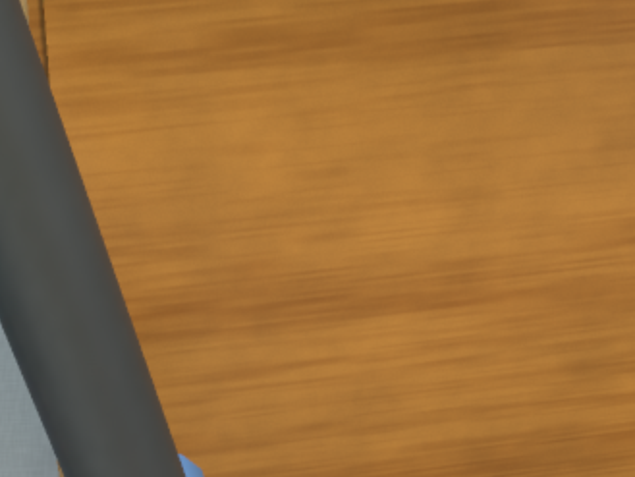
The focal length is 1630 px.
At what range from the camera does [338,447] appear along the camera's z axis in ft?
2.485

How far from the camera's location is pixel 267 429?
741 mm

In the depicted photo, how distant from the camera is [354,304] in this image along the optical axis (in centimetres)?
71.1

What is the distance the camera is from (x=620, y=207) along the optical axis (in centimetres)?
71.3

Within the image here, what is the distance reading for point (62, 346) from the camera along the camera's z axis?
51.3cm

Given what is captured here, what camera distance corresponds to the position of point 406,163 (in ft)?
2.212

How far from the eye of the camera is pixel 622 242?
2.378ft
